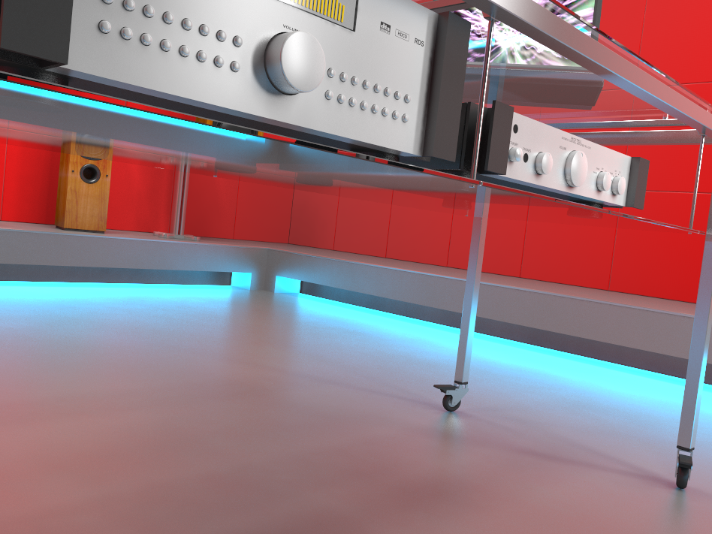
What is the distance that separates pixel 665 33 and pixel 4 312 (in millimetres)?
3069

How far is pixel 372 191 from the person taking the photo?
3.30 feet

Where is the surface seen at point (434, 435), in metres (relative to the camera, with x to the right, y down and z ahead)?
(0.17, 0.36, 1.41)

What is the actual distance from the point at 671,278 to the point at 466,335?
189 cm

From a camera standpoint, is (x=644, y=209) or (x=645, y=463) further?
(x=644, y=209)

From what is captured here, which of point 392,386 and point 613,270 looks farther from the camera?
point 613,270

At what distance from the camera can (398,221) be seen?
4266mm

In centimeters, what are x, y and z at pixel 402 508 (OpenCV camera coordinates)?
(7, 37, 102)

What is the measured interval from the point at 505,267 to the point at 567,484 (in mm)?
2568

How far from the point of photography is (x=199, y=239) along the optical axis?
3806 millimetres

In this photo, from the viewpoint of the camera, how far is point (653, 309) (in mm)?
2346

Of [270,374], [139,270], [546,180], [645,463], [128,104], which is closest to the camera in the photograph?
[128,104]

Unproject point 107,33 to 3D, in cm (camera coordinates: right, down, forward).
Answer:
(-16, -15, 43)

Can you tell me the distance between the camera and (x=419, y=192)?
90cm

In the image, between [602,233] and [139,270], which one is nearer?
[602,233]

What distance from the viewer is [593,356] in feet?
8.87

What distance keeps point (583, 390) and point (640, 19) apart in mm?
2092

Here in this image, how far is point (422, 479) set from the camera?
1.15 m

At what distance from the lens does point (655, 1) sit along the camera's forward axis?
317 cm

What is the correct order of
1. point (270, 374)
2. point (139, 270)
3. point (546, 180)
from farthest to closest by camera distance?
point (139, 270)
point (270, 374)
point (546, 180)

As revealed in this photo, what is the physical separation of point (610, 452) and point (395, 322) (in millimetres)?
1753

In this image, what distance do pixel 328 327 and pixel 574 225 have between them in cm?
147

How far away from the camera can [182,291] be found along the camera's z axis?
11.4 ft
